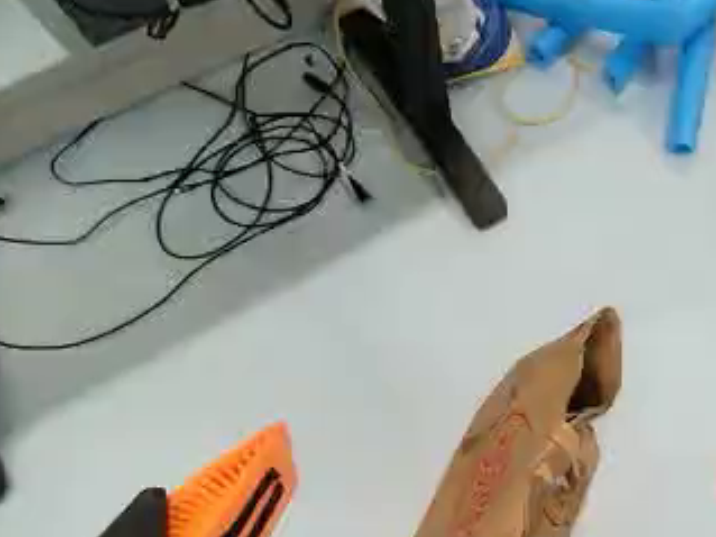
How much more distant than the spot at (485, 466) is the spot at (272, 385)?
321 millimeters

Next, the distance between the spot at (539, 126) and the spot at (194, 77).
704 millimeters

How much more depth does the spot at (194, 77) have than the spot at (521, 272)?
369 millimeters

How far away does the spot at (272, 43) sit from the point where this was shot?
1251 millimeters

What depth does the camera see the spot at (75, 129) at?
1238 millimeters

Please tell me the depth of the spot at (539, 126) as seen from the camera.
1008 millimeters

